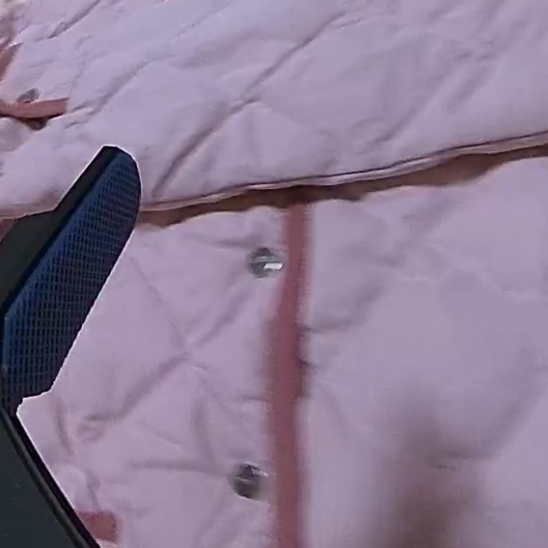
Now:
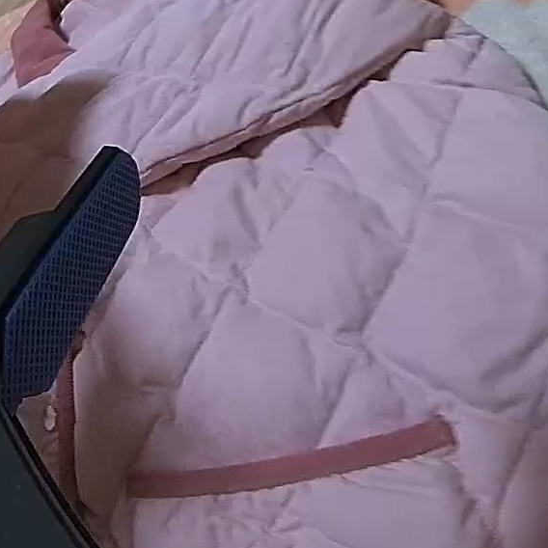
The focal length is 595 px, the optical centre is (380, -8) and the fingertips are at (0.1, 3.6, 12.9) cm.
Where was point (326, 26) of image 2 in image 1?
out of view
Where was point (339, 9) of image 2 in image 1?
out of view
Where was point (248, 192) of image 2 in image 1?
out of view
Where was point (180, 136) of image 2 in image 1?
[484, 118]
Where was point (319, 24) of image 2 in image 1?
out of view
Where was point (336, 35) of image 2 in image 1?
out of view
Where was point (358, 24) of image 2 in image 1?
out of view
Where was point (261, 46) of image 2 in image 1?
out of view
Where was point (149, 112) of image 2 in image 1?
[423, 75]
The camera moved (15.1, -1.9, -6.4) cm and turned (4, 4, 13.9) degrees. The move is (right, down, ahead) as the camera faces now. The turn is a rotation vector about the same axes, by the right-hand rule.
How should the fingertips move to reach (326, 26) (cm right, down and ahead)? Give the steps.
Same point in image 1: out of view, so can't triangulate
Depth ≈ 33.5 cm
Right of the camera = (x - centre x) × depth / focal length = (326 - 380) × 33.5 / 595 = -3.0 cm
Down from the camera = (y - centre y) × depth / focal length = (26 - (-8)) × 33.5 / 595 = 1.9 cm
From the fingertips = (right, down, depth) - fingertips = (-3.0, 1.9, 33.5) - (0.1, 3.6, 12.9) = (-3.1, -1.7, 20.6) cm
Between the fingers? no
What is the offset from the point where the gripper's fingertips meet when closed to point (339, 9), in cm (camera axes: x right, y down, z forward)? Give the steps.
Same point in image 1: out of view, so can't triangulate
Depth ≈ 34.0 cm
Right of the camera = (x - centre x) × depth / focal length = (339 - 380) × 34.0 / 595 = -2.3 cm
Down from the camera = (y - centre y) × depth / focal length = (9 - (-8)) × 34.0 / 595 = 1.0 cm
From the fingertips = (right, down, depth) - fingertips = (-2.3, 1.0, 34.0) - (0.1, 3.6, 12.9) = (-2.4, -2.6, 21.1) cm
Between the fingers? no
